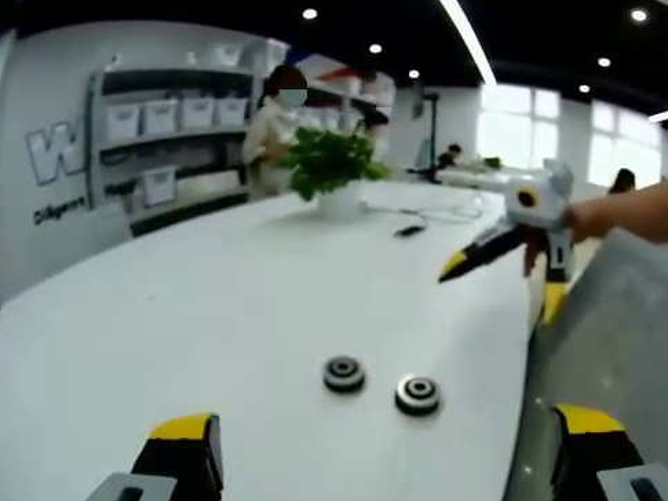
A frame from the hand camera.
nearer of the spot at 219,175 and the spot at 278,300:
spot at 278,300
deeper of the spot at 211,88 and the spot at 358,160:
spot at 211,88
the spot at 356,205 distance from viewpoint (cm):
95
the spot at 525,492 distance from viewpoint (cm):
13
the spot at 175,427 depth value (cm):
8
